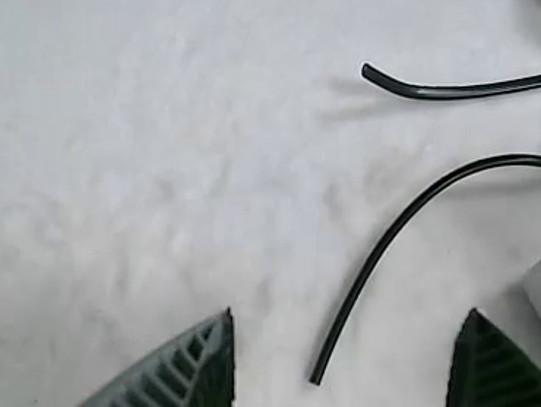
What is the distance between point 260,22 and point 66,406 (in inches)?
5.31

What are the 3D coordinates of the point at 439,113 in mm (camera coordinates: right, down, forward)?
(54, -29, 214)

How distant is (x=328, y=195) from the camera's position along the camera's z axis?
0.20 m

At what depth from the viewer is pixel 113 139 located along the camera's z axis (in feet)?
0.68

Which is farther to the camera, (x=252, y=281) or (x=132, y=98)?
(x=132, y=98)

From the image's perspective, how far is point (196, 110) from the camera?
0.696 feet

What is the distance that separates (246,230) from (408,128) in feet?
0.20

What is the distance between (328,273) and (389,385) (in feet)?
0.11

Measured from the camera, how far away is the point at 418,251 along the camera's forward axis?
0.19 meters

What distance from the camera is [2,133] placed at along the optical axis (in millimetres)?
208

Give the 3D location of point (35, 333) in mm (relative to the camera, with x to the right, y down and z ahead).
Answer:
(-64, 35, 182)

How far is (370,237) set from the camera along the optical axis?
0.644ft

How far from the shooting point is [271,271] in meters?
0.19

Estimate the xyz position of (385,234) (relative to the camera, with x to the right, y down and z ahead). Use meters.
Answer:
(0.033, 0.009, 0.193)

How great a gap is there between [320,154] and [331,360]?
6.3 cm

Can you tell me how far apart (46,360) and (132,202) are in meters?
0.05

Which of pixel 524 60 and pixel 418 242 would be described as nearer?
pixel 418 242

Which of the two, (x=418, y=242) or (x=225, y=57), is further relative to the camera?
(x=225, y=57)

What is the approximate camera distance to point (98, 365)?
0.585 ft

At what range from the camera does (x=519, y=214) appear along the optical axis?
200 millimetres

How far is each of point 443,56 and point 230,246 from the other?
96mm
